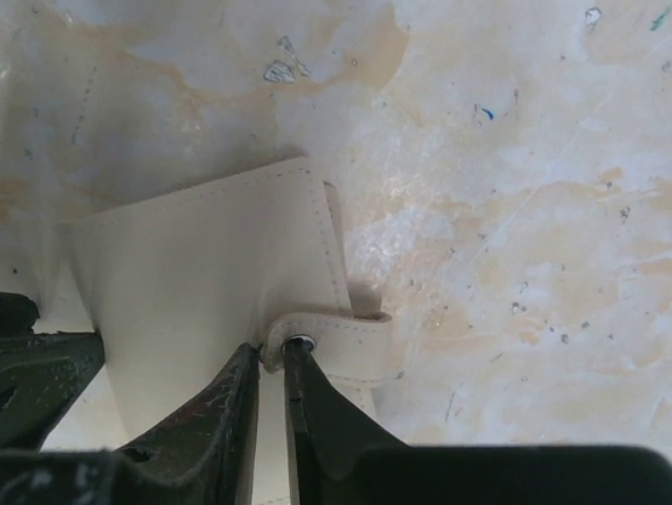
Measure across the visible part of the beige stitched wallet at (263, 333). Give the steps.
Physical size ≈ 9.4 cm
Opposite edges: (94, 323), (388, 341)
Apparent size = √((388 - 94)² + (341 - 323)²) = 295 px
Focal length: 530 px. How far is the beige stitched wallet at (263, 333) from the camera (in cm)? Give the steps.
Distance from the camera = focal length × physical size / apparent size = 530 × 9.4 / 295 = 16.9 cm
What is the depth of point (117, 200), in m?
0.153
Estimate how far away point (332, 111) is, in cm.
14.5
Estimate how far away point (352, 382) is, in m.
0.169
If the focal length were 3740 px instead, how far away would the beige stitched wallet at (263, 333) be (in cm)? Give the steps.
Distance from the camera = focal length × physical size / apparent size = 3740 × 9.4 / 295 = 119.2 cm
